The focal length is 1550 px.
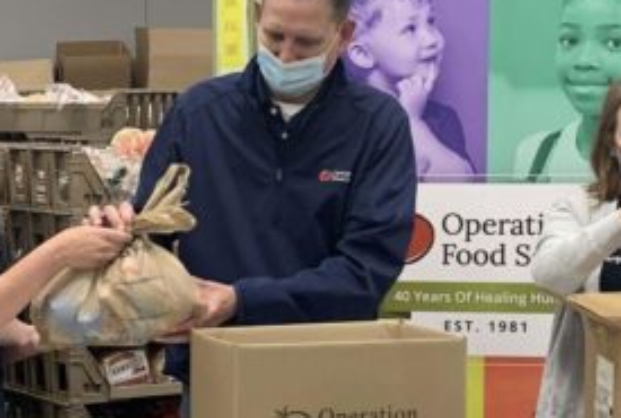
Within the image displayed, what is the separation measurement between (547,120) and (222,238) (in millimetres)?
1200

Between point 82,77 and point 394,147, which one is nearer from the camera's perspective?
point 394,147

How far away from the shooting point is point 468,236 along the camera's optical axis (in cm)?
354

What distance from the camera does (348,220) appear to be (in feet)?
8.63

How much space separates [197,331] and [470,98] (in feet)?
4.55

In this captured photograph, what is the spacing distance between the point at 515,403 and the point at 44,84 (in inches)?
218

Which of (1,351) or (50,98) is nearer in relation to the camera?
(1,351)

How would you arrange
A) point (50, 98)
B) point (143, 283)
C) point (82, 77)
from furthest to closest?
point (82, 77)
point (50, 98)
point (143, 283)

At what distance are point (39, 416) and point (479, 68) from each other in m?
1.41

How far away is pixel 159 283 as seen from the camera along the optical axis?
7.59 ft

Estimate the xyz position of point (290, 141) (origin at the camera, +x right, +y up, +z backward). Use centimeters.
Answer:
(-4, 12, -265)

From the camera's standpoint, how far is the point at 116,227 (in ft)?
7.66

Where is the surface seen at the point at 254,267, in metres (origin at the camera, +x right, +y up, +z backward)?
(-0.09, -0.10, -2.61)

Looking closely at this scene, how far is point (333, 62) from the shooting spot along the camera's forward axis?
266 cm

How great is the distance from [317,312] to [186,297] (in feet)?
0.97

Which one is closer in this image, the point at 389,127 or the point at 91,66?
the point at 389,127

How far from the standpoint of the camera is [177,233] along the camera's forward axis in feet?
8.19

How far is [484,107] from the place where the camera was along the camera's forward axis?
3588 mm

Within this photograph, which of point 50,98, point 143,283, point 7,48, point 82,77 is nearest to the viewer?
point 143,283

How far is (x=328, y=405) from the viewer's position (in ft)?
7.40

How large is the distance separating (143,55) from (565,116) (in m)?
5.71

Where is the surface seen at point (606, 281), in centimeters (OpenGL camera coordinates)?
(53, -13, -285)

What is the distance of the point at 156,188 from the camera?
2438 millimetres
